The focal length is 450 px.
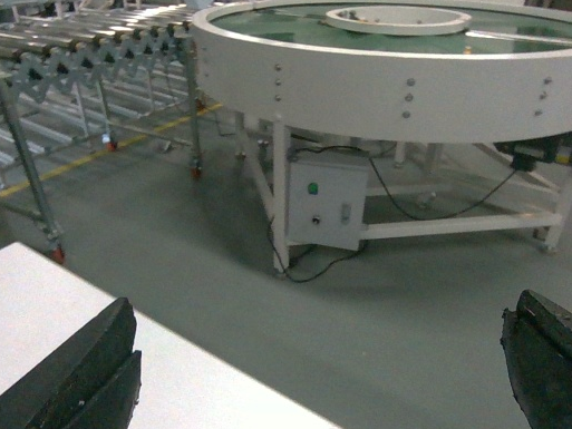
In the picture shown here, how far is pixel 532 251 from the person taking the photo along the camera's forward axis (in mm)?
1907

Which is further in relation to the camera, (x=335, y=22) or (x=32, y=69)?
(x=335, y=22)

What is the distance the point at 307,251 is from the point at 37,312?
1.470m

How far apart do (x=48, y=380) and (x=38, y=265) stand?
0.539 metres

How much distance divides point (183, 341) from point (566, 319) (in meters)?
0.394

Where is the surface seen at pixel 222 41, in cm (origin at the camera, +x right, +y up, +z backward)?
(-20.9, 57.1, -148.1)

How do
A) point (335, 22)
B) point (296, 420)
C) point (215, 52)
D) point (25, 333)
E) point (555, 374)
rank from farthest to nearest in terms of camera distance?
point (335, 22) > point (215, 52) > point (25, 333) > point (296, 420) > point (555, 374)

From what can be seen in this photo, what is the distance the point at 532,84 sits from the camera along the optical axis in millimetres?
1257

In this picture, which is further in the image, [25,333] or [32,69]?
[32,69]

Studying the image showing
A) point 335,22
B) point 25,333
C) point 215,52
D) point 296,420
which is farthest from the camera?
point 335,22

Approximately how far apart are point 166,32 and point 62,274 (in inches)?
71.54

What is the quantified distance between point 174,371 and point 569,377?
37.4 cm

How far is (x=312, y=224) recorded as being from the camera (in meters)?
1.594

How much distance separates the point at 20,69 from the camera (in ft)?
4.830

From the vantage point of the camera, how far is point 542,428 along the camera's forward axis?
0.090 metres

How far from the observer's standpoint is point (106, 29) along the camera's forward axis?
1.921 metres

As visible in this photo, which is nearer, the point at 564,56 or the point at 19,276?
the point at 19,276

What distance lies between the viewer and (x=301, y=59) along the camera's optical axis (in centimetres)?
130.2

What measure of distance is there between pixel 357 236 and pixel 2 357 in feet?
4.182

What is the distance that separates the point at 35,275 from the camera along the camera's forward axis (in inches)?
20.88

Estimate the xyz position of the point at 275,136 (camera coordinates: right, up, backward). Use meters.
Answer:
(-0.033, 0.255, -1.468)

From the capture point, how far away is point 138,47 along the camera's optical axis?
76.93 inches

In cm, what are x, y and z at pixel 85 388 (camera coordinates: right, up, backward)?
(-3.6, -3.1, -8.0)
